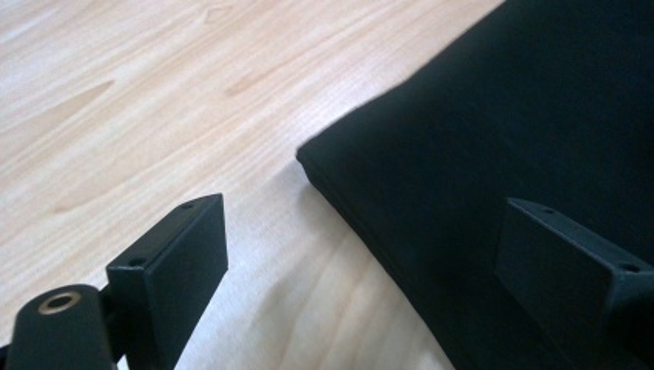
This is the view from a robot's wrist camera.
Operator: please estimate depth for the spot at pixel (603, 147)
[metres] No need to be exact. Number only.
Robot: 0.14
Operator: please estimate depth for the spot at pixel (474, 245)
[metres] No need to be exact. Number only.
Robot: 0.11
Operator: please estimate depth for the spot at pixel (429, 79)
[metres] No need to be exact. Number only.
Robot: 0.17
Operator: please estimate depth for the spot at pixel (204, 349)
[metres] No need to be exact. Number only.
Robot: 0.11
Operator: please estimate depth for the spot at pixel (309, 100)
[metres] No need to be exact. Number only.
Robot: 0.17
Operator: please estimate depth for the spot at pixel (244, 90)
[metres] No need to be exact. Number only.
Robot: 0.17
